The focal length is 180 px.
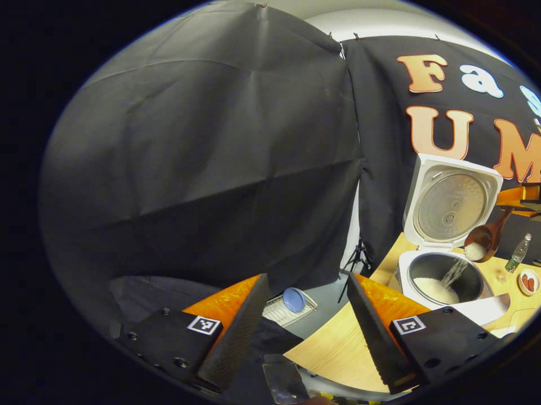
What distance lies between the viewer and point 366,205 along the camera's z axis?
1002 millimetres

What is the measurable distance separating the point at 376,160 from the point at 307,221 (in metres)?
0.582

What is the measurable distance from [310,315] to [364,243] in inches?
31.40

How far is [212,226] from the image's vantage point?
1.494 ft

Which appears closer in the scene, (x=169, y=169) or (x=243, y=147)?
(x=169, y=169)

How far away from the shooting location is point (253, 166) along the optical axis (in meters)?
0.477

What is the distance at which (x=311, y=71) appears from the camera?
0.563 m

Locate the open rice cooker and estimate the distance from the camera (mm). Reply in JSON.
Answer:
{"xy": [442, 270], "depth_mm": 277}

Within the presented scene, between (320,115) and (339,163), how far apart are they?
0.290 m

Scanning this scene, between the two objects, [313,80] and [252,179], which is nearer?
[252,179]

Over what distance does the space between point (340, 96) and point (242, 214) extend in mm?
793

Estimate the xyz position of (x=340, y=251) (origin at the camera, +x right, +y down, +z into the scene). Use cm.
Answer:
(51.8, 42.7, 123.6)

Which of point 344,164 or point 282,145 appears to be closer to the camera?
point 282,145

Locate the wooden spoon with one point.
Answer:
(486, 239)

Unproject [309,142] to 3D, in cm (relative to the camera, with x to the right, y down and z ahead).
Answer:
(13.7, -25.2, 61.8)

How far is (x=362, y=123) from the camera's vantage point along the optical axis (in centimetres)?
84.6

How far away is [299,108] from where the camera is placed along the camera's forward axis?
1.799 ft

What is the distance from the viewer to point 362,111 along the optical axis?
813mm

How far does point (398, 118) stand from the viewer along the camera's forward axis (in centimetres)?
67.4
